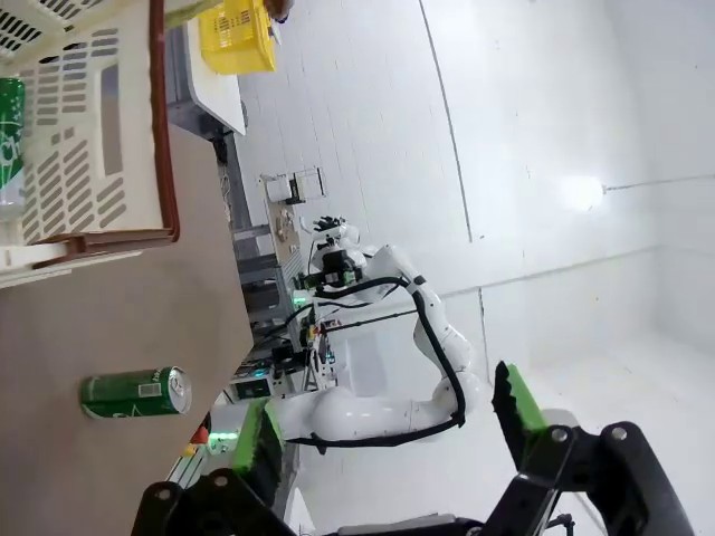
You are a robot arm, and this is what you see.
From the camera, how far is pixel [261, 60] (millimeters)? 1131 mm
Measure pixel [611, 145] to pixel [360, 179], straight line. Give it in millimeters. 2991 mm
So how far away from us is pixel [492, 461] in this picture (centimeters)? 323.8 cm
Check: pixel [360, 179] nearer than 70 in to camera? no
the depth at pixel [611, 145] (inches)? 153.9 in
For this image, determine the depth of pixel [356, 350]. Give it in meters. 3.708 m
